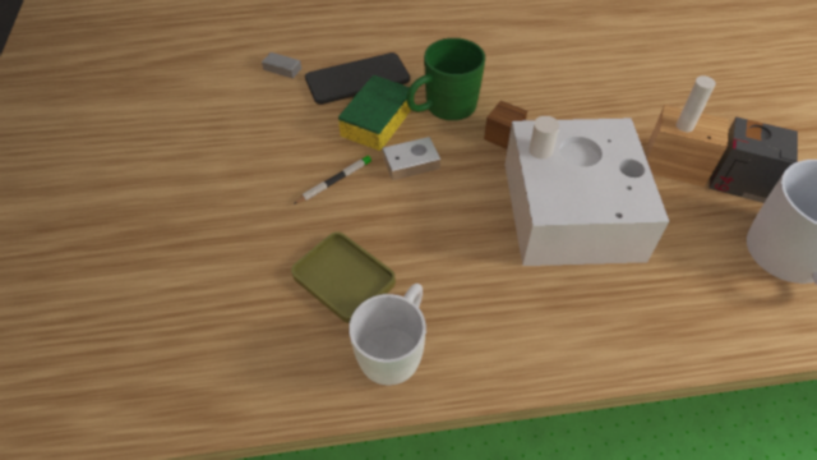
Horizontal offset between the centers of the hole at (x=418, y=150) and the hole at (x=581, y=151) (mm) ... 190 mm
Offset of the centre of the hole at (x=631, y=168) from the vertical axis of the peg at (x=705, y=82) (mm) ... 106 mm
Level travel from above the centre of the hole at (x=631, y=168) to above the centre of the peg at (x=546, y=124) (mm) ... 100 mm
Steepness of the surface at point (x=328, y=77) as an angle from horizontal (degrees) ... 0 deg
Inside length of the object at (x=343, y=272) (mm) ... 91 mm
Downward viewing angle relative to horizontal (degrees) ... 53 deg
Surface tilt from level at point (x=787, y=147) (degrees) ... 0 deg
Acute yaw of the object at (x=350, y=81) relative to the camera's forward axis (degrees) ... 69 deg
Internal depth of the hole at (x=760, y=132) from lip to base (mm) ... 4 mm
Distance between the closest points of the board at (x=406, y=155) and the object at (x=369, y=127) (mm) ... 12 mm
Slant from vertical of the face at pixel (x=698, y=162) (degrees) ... 0 deg
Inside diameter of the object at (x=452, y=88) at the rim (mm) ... 72 mm
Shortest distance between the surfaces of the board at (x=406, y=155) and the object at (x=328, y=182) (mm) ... 16 mm
